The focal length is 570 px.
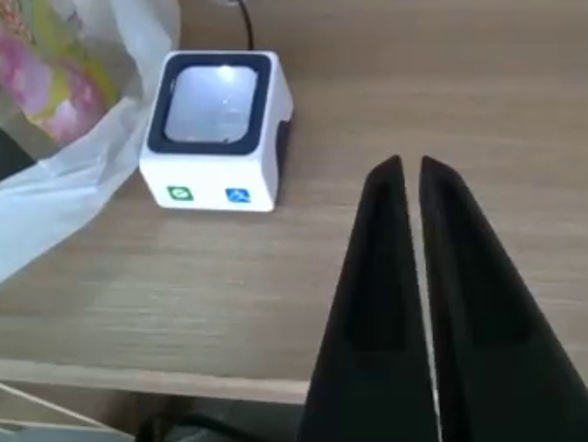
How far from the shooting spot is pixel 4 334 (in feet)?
1.356

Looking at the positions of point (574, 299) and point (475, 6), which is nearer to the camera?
point (574, 299)

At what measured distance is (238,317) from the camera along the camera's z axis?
39.6cm

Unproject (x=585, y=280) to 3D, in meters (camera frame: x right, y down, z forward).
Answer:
(0.200, 0.041, 0.374)

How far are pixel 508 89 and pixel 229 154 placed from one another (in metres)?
0.242

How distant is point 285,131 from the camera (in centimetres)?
45.6

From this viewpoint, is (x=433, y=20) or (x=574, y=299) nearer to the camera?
(x=574, y=299)

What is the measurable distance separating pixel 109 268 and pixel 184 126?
0.377ft

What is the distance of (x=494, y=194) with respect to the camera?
41.5 centimetres

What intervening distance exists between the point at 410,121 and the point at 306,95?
0.306 ft

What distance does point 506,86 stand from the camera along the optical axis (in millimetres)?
465

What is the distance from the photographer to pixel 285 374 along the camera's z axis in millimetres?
372

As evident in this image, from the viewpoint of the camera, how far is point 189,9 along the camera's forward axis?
56.4cm

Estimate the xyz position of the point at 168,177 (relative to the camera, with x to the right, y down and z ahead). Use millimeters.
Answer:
(-89, -32, 422)

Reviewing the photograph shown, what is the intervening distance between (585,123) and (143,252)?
0.358 meters

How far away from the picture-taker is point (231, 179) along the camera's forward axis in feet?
1.352

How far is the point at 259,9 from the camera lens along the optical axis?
1.804ft

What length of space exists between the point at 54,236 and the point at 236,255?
0.139 meters

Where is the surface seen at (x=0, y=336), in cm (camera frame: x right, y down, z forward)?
(-19.7, 7.8, 41.3)

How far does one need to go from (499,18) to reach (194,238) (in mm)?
338

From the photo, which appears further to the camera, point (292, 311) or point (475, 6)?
point (475, 6)
